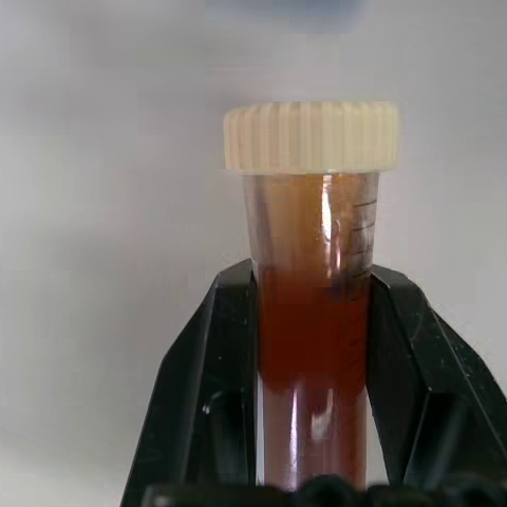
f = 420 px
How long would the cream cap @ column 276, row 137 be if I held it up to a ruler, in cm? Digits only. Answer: 3.3
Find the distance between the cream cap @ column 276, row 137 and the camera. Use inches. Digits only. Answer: 2.8
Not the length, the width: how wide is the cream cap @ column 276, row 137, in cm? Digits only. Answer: 1.1
